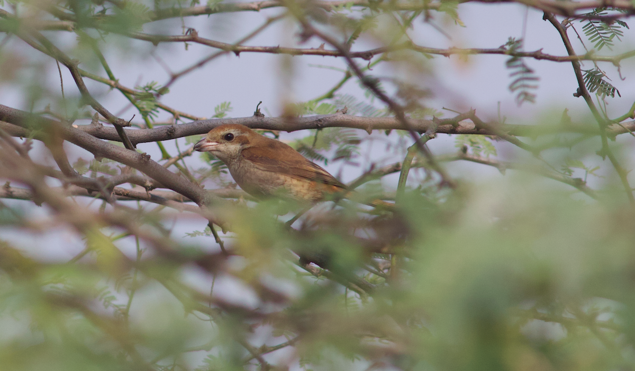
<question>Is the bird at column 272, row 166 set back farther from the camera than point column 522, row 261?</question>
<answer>yes</answer>
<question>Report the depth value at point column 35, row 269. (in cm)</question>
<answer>25.7 cm or so.</answer>
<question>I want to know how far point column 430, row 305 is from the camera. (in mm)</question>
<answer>238 mm.</answer>
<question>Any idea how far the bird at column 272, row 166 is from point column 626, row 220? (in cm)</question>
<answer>My estimate is 35.9 cm.</answer>
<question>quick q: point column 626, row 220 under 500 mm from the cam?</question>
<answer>yes</answer>
